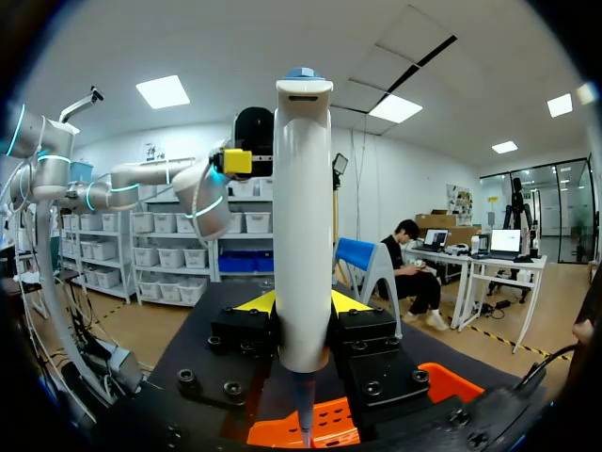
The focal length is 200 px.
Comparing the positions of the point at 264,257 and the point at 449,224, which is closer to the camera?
the point at 264,257

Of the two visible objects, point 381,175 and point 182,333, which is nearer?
point 182,333

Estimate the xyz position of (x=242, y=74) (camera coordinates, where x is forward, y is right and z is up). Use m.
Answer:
(1.651, -0.678, 1.565)

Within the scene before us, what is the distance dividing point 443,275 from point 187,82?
451.5cm

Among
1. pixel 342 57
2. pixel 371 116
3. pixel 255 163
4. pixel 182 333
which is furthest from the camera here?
pixel 371 116

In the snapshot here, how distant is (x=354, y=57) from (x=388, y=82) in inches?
22.25

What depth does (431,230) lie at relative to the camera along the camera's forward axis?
2.131 metres

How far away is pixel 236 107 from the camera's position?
231.9 centimetres

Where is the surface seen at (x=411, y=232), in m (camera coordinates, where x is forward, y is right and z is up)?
(1.796, 1.072, -0.123)

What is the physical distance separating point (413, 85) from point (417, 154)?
6.630 ft

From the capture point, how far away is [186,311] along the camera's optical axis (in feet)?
6.326

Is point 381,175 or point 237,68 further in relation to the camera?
point 381,175

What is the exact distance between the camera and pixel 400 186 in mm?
3264

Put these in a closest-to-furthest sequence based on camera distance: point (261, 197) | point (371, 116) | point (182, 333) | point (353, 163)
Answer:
point (182, 333)
point (261, 197)
point (371, 116)
point (353, 163)

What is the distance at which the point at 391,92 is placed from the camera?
190.8 cm

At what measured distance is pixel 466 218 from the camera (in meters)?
3.719

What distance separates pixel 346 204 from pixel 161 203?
9.011ft

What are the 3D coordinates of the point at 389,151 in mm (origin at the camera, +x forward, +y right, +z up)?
(3250, 1552, 1255)

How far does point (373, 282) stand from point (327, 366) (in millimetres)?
220

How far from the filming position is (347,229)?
2973mm

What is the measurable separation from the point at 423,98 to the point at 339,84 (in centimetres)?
116.3

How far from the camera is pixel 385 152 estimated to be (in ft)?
10.568

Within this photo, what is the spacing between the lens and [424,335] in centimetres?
40.3
